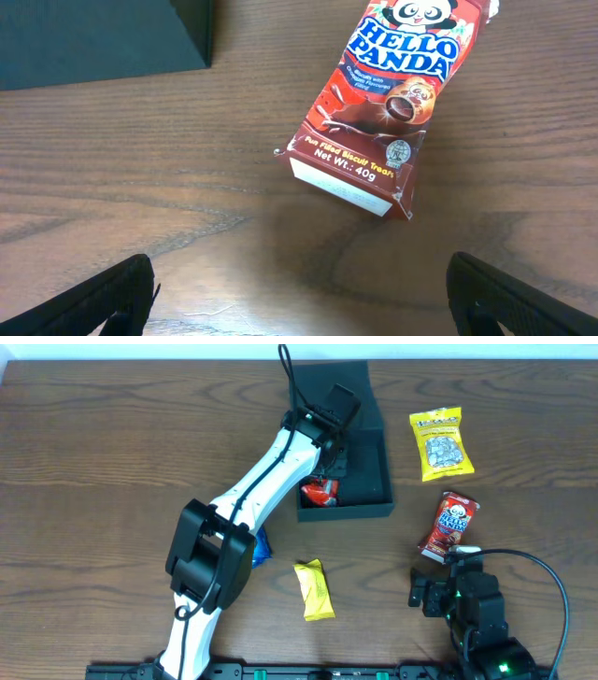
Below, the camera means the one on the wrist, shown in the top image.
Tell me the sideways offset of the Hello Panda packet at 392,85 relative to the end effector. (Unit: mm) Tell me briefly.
Close to 47 mm right.
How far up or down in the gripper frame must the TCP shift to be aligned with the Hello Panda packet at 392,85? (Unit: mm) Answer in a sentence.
I'd say 46 mm up.
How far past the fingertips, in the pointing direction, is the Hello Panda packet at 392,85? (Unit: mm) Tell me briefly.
Roughly 81 mm ahead of the tips.
